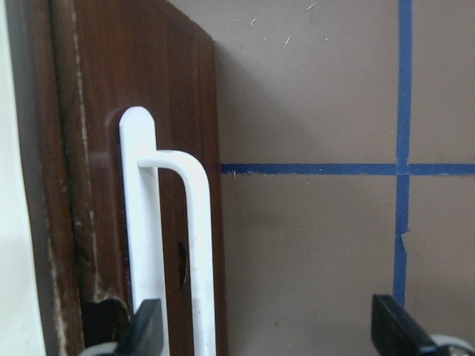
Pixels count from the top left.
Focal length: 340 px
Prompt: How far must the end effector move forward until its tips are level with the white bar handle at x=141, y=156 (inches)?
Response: 0.3 inches.

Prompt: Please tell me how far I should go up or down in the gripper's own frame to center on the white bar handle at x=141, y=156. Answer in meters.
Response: Up 0.069 meters.

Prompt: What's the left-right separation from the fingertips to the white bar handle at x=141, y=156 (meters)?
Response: Left 0.058 meters.

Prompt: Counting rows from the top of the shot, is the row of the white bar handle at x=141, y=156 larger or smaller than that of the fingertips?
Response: Smaller.

